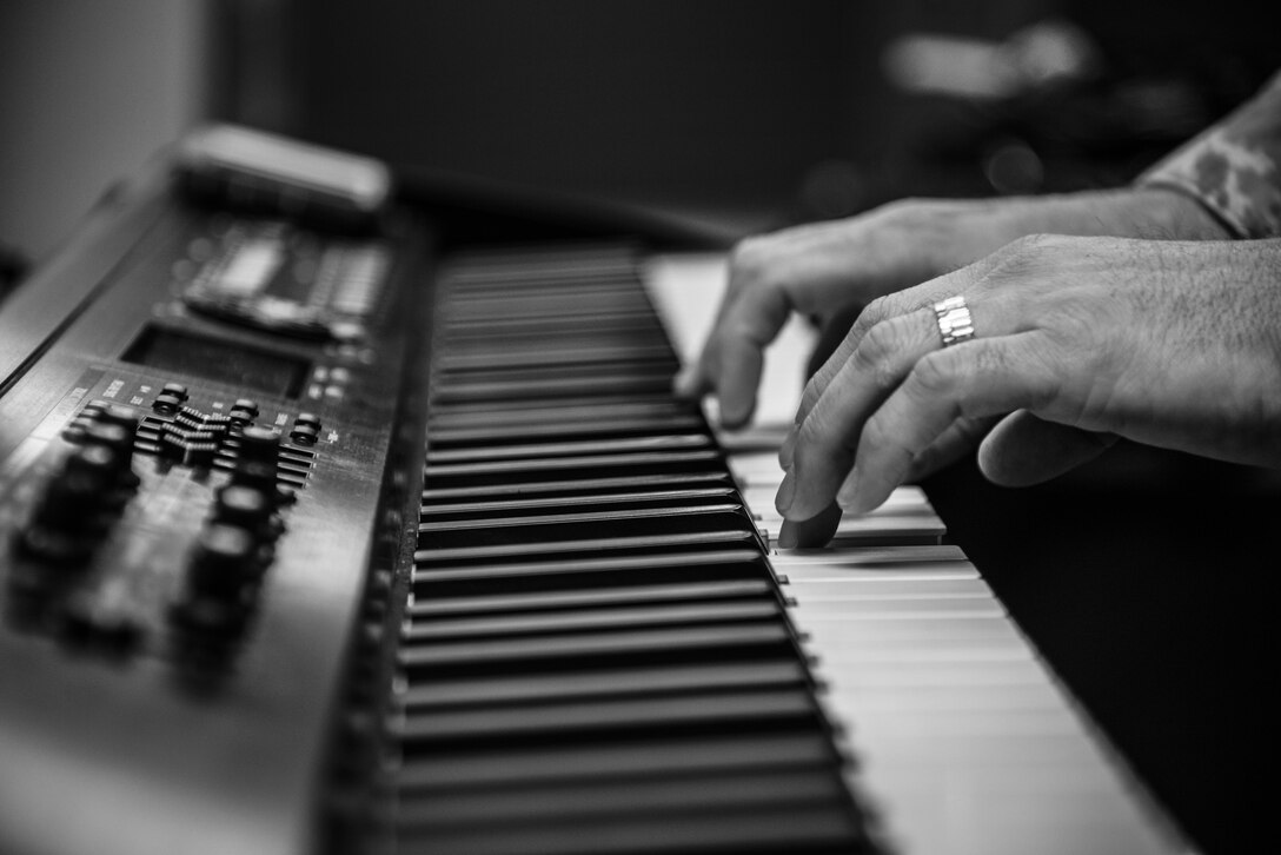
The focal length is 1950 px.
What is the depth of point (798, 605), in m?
0.48
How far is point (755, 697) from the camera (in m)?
0.44
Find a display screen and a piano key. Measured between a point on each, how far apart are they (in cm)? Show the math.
Display screen: pixel (219, 362), depth ≈ 58.5 cm
Piano key: pixel (629, 796), depth ≈ 40.9 cm
Difference across the image ≈ 15.7 cm
Depth difference = 58.5 - 40.9 = 17.6 cm
Straight-line distance = √(difference across the image² + depth difference²) = √(15.7² + 17.6²) = 23.6 cm
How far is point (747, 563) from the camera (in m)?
0.50
